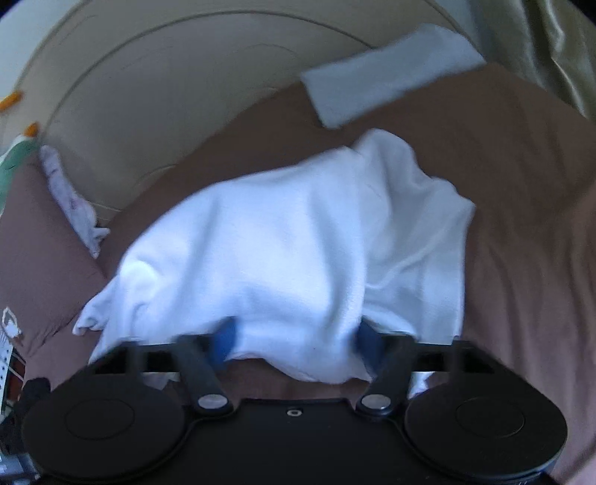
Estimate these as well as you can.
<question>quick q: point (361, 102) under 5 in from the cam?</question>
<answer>no</answer>
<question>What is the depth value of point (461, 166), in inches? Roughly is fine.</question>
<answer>8</answer>
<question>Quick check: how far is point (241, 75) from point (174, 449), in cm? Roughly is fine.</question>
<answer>65</answer>
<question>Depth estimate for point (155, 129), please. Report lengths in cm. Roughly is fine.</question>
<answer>56</answer>
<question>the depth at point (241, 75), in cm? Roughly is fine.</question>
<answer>52</answer>
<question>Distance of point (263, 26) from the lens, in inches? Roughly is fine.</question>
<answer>17</answer>
